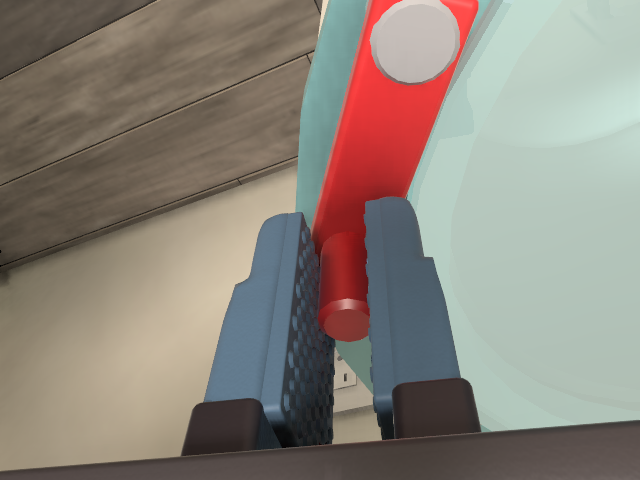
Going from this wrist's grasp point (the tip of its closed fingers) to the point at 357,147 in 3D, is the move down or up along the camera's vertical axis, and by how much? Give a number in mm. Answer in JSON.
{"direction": "up", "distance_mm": 27}

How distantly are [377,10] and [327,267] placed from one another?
0.184ft

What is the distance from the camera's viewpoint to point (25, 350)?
0.785 meters

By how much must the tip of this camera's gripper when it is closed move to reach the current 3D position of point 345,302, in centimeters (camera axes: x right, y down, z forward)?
(-0.2, 0.7, -1.9)

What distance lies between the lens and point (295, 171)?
0.848m

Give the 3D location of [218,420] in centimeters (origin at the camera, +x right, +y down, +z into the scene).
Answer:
(-1.5, 2.7, 7.9)

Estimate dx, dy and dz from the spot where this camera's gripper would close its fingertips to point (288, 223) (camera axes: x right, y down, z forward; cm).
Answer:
(-1.4, -1.0, -1.4)

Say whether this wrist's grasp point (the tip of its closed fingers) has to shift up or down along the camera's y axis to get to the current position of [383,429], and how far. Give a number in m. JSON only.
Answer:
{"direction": "down", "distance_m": 0.024}

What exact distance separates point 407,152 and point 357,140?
0.038 ft

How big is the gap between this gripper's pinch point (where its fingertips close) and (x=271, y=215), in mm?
652

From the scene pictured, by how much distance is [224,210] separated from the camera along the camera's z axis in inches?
33.47

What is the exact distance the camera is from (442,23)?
98 mm

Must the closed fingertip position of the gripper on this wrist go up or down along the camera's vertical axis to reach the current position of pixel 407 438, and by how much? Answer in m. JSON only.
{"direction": "down", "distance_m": 0.018}

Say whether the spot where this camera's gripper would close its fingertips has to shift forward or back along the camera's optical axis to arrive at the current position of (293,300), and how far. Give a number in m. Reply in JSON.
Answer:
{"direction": "back", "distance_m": 0.032}

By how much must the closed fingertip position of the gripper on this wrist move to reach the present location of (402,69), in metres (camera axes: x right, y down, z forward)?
(0.009, -0.040, -0.028)

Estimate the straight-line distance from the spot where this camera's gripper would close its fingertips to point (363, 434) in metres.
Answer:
0.354

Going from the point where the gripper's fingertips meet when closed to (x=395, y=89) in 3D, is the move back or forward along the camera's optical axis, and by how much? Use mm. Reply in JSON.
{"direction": "back", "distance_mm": 24}

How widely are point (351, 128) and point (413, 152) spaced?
0.049 feet

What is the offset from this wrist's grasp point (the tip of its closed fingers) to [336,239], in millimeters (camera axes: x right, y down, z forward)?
(-3, -6, -3)

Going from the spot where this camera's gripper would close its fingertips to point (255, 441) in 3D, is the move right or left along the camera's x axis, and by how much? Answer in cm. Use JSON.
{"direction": "left", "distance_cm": 1.7}
